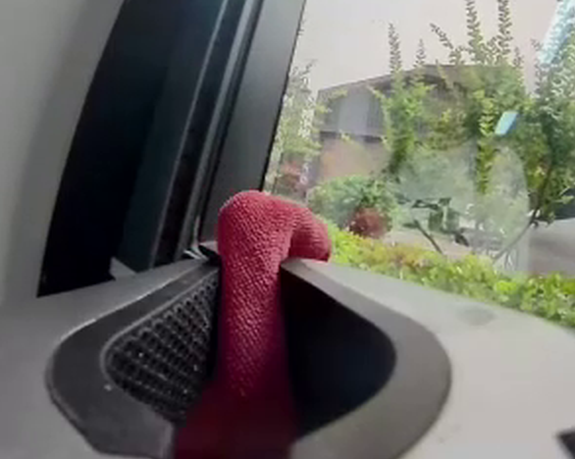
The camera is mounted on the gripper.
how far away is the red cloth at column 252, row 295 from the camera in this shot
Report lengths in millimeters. 103 millimeters, roughly.
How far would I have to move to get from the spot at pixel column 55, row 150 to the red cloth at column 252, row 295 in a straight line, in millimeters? Looks like 122 millimeters.
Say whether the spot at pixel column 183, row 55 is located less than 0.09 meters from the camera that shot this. no
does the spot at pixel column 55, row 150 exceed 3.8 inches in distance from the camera yes
